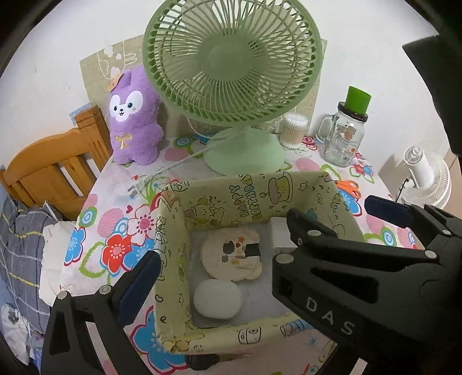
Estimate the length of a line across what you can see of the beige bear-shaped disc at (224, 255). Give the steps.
Real span: about 7.6 cm
Edge pixels: (200, 258), (259, 252)
Apparent span = sqrt((259 - 200)^2 + (258 - 252)^2) = 59 px
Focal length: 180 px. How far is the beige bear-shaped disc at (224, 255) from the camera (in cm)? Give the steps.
Depth = focal length * real span / apparent span = 180 * 7.6 / 59 = 23.2 cm
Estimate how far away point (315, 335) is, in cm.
16.1
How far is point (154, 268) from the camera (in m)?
0.10
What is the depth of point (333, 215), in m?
0.18
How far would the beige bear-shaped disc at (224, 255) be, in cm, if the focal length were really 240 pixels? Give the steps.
Depth = focal length * real span / apparent span = 240 * 7.6 / 59 = 30.9 cm
